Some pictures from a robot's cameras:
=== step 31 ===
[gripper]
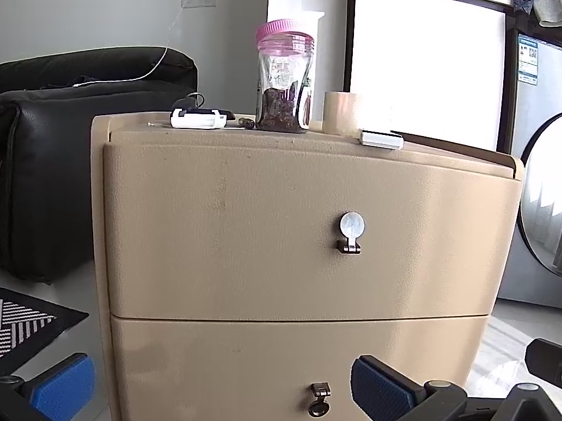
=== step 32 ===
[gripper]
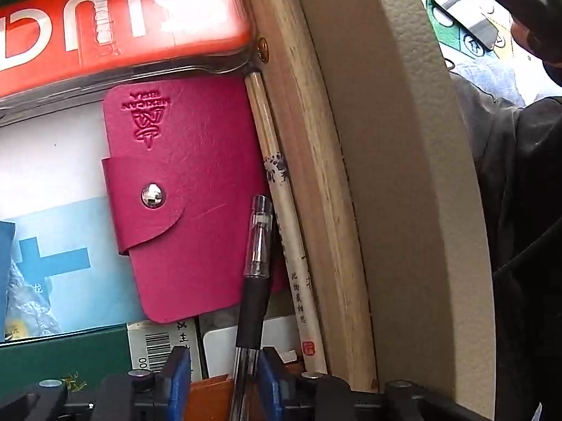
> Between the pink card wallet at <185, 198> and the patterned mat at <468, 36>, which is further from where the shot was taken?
That would be the patterned mat.
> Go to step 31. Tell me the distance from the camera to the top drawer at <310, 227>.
About 33 centimeters from the camera.
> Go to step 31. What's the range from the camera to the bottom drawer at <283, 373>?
The bottom drawer at <283, 373> sits about 39 centimeters away.
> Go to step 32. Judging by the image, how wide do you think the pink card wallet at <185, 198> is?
It measures about 7 centimeters.
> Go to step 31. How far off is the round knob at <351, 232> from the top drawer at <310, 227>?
It's about 4 centimeters.
